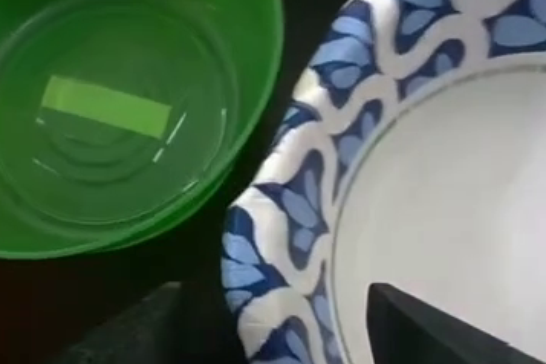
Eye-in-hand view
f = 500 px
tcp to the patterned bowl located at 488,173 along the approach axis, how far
52 millimeters

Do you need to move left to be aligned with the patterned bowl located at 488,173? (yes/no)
no

